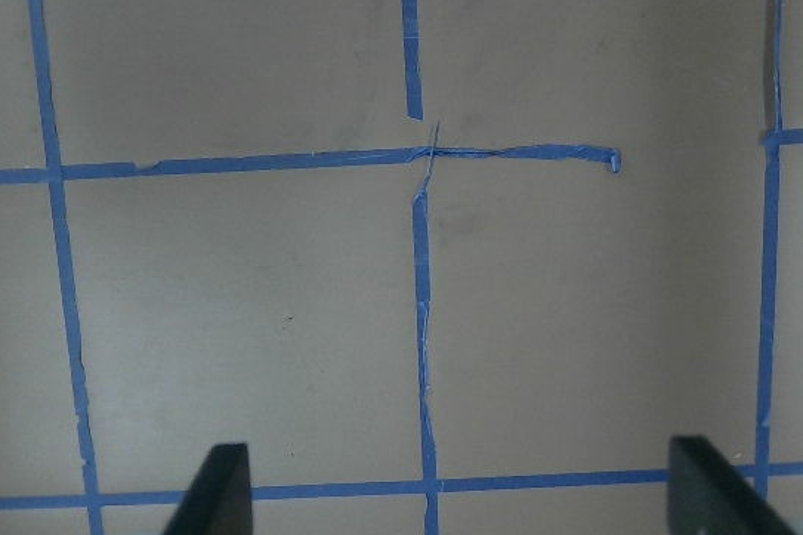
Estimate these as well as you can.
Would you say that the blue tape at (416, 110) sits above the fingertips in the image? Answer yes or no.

Yes.

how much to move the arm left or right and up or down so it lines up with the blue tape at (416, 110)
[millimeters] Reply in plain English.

Roughly 7 mm left and 92 mm up.

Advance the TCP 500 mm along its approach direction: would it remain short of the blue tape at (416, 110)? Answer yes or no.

no

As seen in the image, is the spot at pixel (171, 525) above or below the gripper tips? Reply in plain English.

The spot at pixel (171, 525) appears below the gripper tips in the image.

